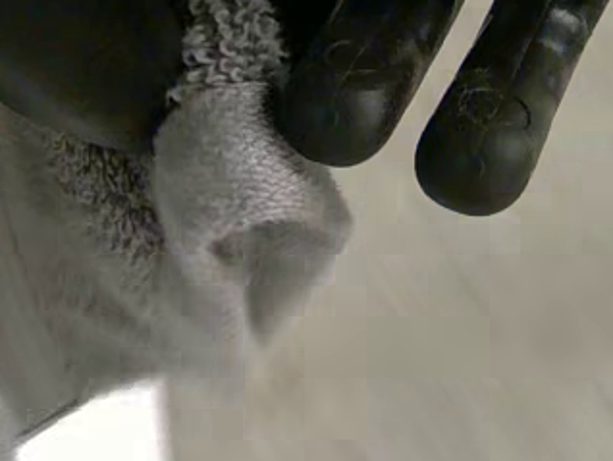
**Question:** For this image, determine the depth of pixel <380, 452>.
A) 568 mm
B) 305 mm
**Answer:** A) 568 mm

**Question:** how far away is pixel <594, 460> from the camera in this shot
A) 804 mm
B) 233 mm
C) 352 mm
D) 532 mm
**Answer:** D) 532 mm

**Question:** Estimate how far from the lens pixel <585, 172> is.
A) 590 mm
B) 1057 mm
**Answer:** A) 590 mm

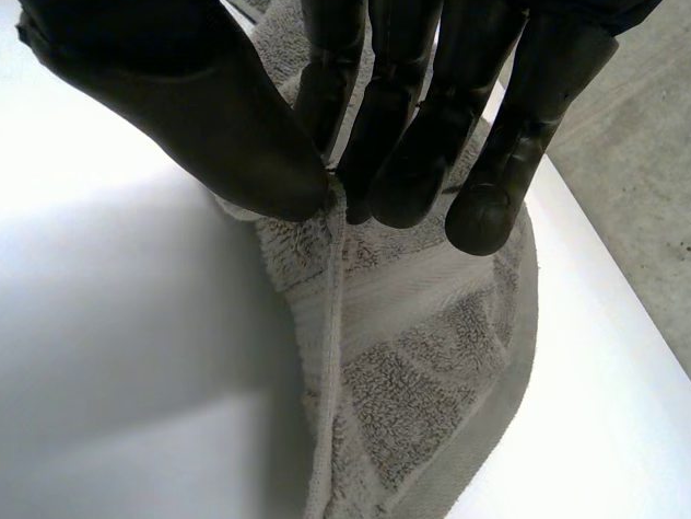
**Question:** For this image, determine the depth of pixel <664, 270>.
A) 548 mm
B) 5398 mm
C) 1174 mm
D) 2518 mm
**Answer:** A) 548 mm

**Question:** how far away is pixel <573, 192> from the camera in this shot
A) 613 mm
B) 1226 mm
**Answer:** A) 613 mm

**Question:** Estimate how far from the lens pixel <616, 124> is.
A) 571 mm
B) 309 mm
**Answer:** A) 571 mm

